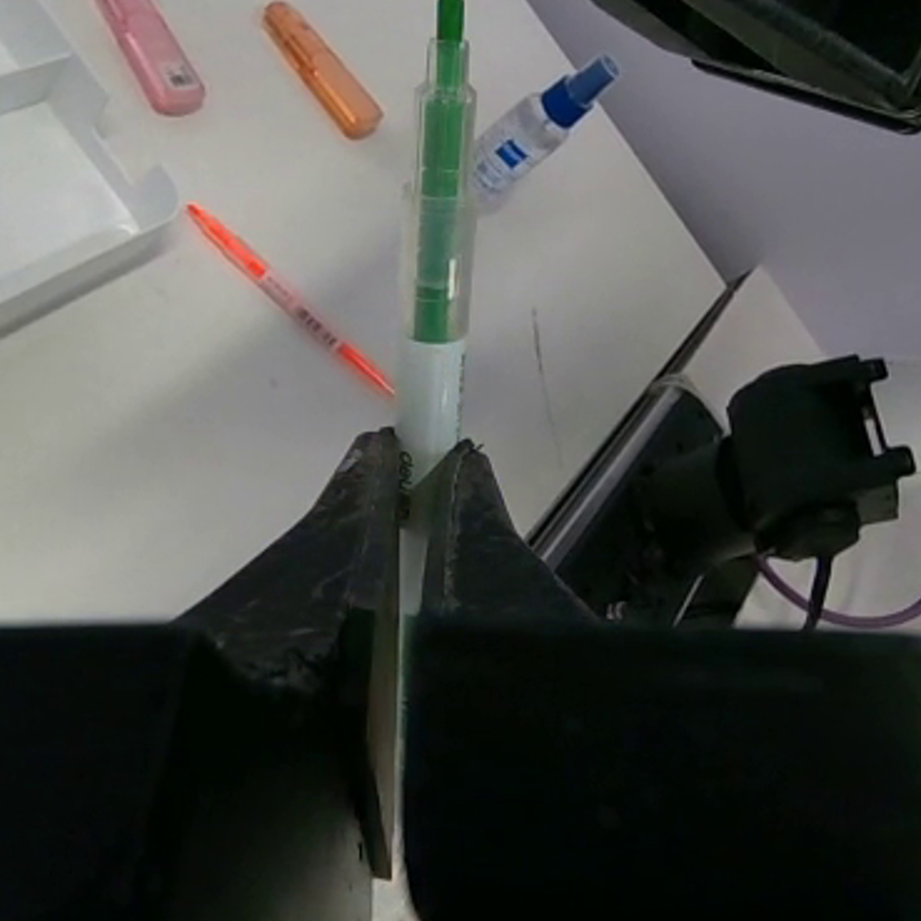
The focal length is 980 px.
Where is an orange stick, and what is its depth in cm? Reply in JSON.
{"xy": [320, 68], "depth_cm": 52.5}
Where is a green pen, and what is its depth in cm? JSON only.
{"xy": [435, 250], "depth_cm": 12.7}
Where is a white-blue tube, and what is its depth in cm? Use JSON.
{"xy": [545, 131], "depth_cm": 51.1}
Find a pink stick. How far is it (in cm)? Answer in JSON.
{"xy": [143, 31], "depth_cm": 45.5}
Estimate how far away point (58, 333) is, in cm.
37.8
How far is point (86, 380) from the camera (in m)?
0.378
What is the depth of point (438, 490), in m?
0.126
